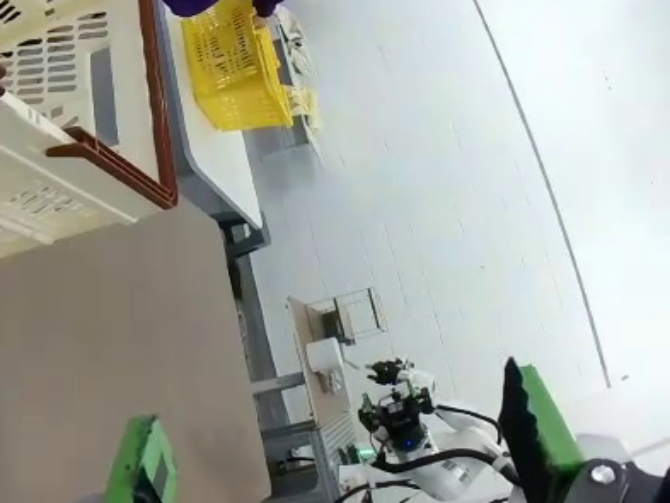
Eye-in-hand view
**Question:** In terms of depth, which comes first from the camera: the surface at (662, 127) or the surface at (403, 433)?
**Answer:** the surface at (403, 433)

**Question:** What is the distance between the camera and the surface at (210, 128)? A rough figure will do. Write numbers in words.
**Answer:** one hundred forty-seven centimetres

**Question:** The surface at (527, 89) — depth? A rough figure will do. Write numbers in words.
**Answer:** four hundred thirty-two centimetres

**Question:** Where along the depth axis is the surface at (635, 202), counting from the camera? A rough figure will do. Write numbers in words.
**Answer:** four hundred eight centimetres

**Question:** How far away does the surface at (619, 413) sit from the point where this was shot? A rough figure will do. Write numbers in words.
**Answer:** three hundred ninety-eight centimetres

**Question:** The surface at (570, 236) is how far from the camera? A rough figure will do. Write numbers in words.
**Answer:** four hundred eighteen centimetres

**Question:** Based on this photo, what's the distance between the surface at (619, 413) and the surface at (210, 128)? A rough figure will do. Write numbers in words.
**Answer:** three hundred seventy-two centimetres

